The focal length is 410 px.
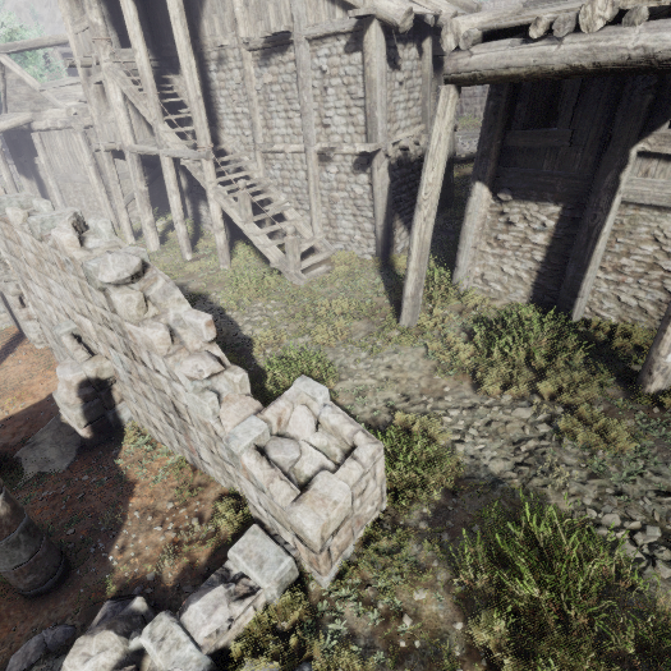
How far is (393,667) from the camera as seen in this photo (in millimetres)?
3898

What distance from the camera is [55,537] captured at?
6354 millimetres

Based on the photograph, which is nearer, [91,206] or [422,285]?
[422,285]

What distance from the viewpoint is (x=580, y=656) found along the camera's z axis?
129 inches

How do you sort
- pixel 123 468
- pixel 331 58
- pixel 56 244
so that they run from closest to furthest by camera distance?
pixel 56 244, pixel 123 468, pixel 331 58

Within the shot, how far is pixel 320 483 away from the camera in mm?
4552

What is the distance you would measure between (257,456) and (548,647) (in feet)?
10.8

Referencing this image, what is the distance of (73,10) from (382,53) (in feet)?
38.2

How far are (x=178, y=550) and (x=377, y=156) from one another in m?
10.4

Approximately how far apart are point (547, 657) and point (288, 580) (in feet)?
8.63

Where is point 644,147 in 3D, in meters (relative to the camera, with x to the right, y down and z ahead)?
(5.37, -3.25, 7.20)

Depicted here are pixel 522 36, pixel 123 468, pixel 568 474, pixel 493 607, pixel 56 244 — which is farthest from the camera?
pixel 522 36

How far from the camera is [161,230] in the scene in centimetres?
1979

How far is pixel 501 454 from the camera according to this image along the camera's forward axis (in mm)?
5995

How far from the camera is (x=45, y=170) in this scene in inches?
874

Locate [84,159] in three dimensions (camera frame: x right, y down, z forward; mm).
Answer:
(-11840, -8310, 19341)

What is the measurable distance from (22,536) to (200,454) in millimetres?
2391

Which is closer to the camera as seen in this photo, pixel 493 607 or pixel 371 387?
pixel 493 607

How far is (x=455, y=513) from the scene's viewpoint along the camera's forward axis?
17.1 feet

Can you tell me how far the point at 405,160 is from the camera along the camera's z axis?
12608 millimetres

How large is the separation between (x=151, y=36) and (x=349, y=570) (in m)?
18.3

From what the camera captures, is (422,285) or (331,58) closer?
(422,285)

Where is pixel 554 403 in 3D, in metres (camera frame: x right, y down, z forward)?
(3.61, 1.13, 6.78)
